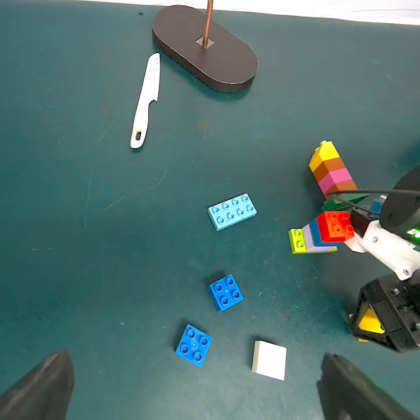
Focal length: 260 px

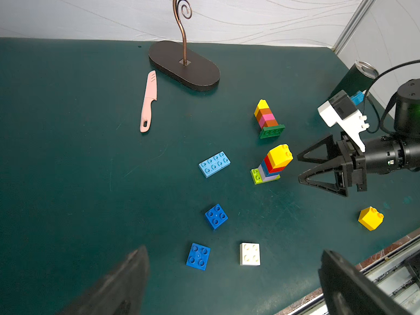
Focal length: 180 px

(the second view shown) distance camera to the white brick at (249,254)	31.6 cm
